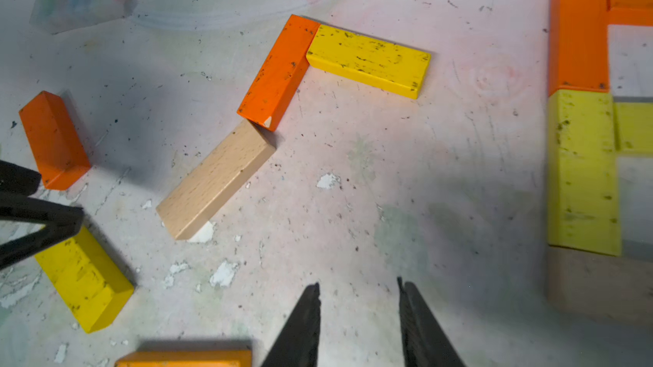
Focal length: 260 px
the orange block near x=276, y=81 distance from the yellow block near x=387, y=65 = 3 in
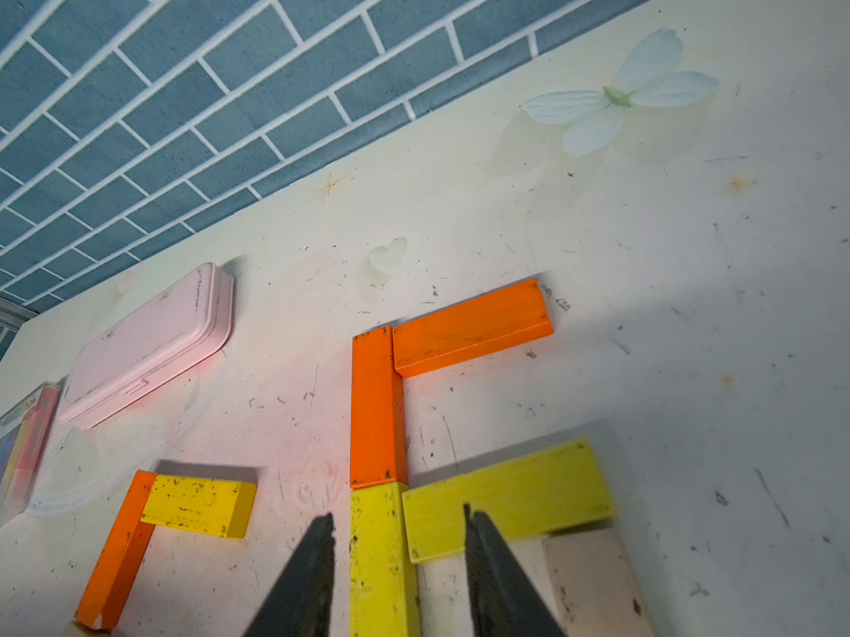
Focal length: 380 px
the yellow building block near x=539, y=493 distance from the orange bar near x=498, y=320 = 3 in
